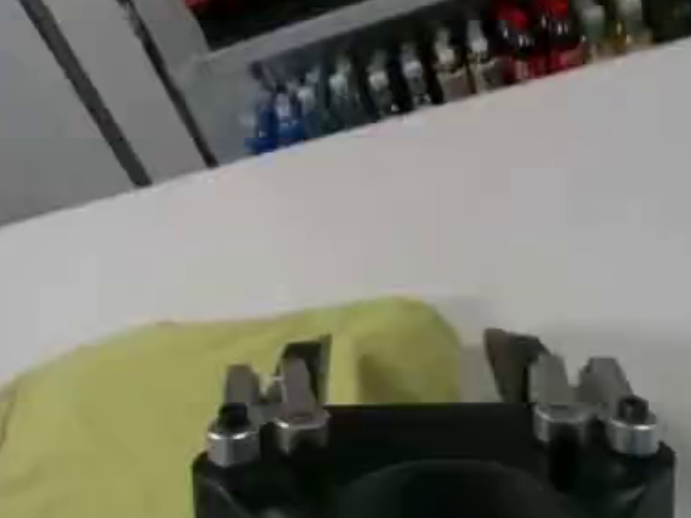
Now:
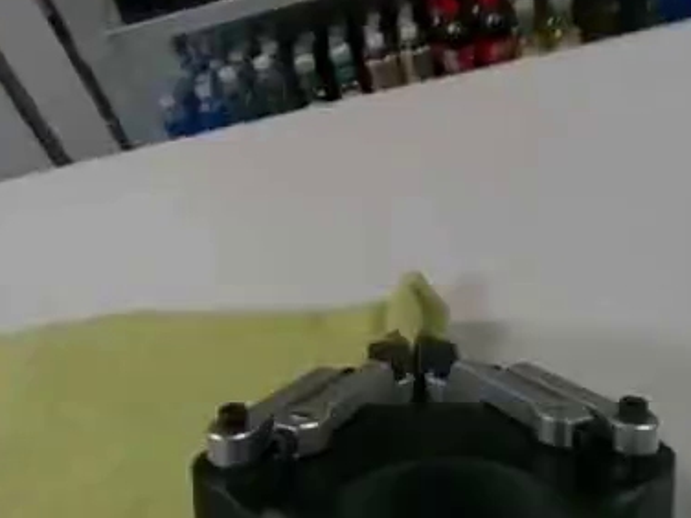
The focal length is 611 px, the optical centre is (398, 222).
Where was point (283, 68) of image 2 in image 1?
[357, 86]
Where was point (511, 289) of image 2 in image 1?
[640, 258]
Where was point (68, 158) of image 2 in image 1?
[148, 180]
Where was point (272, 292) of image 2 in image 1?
[410, 271]
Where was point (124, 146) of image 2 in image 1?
[209, 162]
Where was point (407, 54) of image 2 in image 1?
[476, 66]
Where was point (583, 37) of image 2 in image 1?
[653, 41]
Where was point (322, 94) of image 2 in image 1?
[394, 108]
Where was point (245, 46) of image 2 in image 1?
[321, 67]
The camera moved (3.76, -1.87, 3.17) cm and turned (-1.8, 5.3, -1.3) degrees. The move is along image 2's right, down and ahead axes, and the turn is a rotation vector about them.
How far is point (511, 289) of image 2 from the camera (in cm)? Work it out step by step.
Same point in image 1: (640, 258)
Lens distortion: small
With the camera's turn undone = (640, 258) rotated by (1.8, -5.3, 1.3) degrees = (576, 243)
Parallax in x = 576 - 511 = 65 px
Pixels from centre = 576 - 398 = 178 px
Depth = (focal length * move right - pixels from centre * move ahead) / parallax = (611 * 3.76 - 178 * 3.17) / 65 = (2297.36 - 564.26) / 65 = 1733.1 / 65 = 26.7 cm
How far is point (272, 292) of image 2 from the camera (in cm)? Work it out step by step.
Same point in image 1: (410, 271)
Lens distortion: small
With the camera's turn undone = (410, 271) rotated by (1.8, -5.3, 1.3) degrees = (353, 251)
Parallax in x = 353 - 272 = 81 px
Pixels from centre = 353 - 398 = -45 px
Depth = (focal length * move right - pixels from centre * move ahead) / parallax = (611 * 3.76 - (-45) * 3.17) / 81 = (2297.36 - (-142.65)) / 81 = 2440.01 / 81 = 30.1 cm
